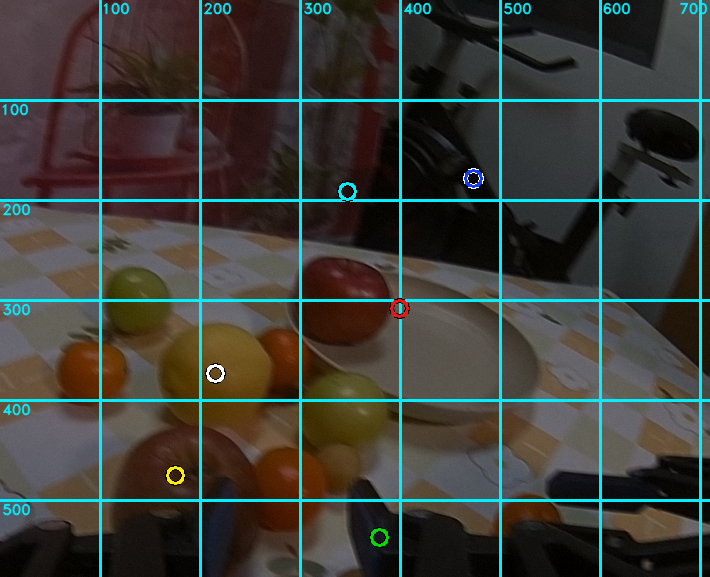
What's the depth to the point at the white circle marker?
24.8 centimeters from the camera.
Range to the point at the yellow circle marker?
The depth is 16.6 centimeters.
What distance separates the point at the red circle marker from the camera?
44.8 centimeters or so.
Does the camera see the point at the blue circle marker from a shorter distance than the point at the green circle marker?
No
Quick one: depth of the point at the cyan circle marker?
The depth is 142.7 centimeters.
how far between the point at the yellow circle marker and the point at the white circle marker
My estimate is 8.5 centimeters.
